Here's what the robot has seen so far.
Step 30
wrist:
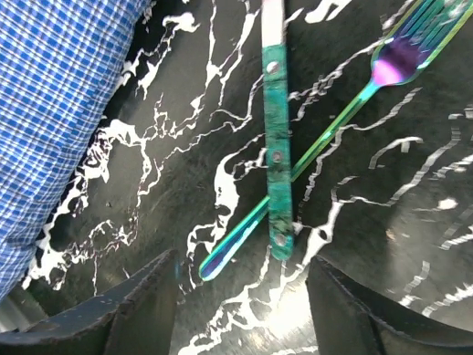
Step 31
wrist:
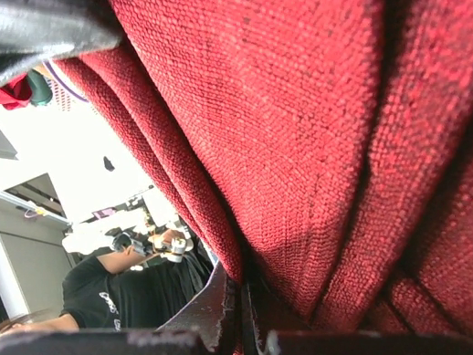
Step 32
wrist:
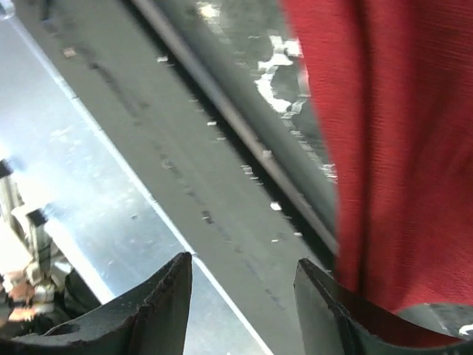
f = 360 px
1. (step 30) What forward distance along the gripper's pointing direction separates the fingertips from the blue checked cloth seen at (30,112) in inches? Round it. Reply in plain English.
The forward offset of the blue checked cloth seen at (30,112) from the gripper's fingertips along the approach axis is 4 inches.
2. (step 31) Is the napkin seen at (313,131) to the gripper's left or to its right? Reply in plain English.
To reach the napkin seen at (313,131), the hand has to go right.
